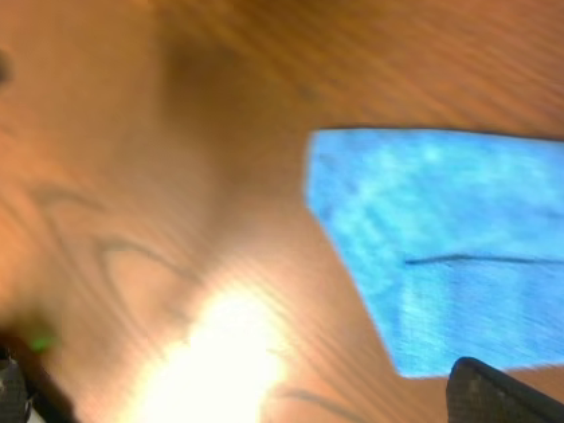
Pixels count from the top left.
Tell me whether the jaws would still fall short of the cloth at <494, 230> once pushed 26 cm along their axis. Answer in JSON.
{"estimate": false}
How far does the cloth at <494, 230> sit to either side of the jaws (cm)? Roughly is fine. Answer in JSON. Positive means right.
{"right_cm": 18}
